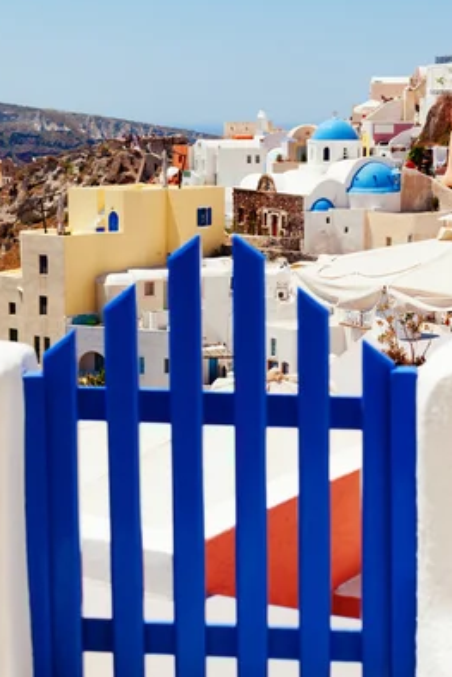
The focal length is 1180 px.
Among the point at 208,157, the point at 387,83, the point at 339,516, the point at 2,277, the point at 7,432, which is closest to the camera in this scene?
the point at 7,432

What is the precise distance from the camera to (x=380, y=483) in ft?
10.9

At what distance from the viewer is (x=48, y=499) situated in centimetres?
340

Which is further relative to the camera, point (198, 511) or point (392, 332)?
point (392, 332)

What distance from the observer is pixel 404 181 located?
41.1m

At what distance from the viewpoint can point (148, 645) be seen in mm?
3493

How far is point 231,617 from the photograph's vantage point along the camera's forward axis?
14.1ft

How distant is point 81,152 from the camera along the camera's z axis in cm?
6929

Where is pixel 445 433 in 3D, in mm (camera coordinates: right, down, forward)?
(592, 257, 3169)

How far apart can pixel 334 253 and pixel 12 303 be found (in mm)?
10870

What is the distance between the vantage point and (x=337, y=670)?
4009mm

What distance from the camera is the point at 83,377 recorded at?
26428 millimetres

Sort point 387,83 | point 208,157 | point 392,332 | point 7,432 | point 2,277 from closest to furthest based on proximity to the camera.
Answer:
point 7,432 → point 392,332 → point 2,277 → point 208,157 → point 387,83

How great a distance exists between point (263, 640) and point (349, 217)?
36.3 m

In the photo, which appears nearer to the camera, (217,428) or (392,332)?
(217,428)

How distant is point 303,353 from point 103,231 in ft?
112

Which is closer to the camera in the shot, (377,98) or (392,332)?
(392,332)

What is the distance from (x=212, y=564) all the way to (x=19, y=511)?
1693 mm

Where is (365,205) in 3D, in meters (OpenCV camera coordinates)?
(4.76, -4.55, 40.06)

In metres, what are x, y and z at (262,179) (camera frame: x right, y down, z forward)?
(1.37, -6.03, 44.53)

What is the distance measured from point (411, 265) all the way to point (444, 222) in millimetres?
20669

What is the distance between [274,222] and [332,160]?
6.27m

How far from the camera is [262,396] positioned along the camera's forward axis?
3.33 meters
